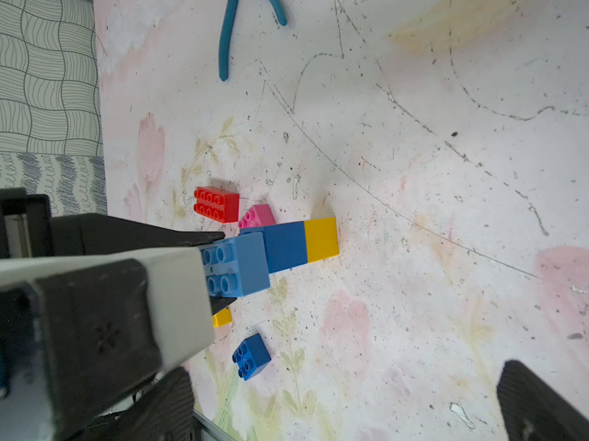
How far is it from the fingertips to the yellow brick at pixel (322, 241)? A rough figure will do.
7 inches
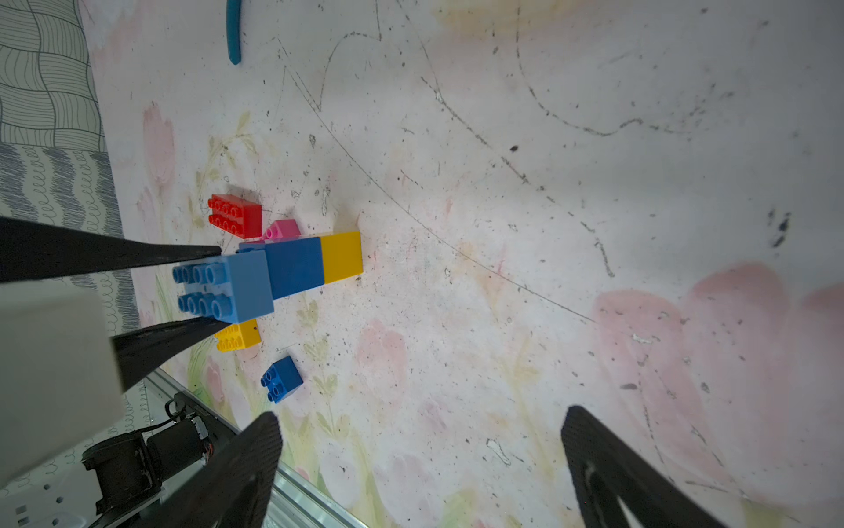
How far is it from the fingertips to the yellow brick at pixel (341, 246)? A rough figure will do.
6 inches
